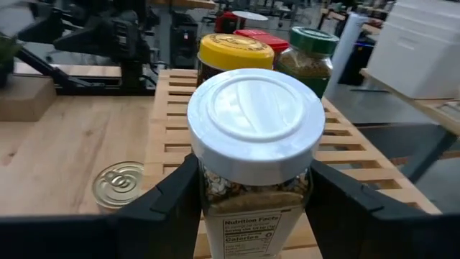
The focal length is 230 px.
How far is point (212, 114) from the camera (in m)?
0.071
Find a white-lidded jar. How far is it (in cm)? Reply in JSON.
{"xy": [256, 117], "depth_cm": 7.1}
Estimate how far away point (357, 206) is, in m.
0.062
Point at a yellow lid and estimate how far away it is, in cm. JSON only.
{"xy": [231, 51], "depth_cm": 13.4}
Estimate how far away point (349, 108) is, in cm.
235.7
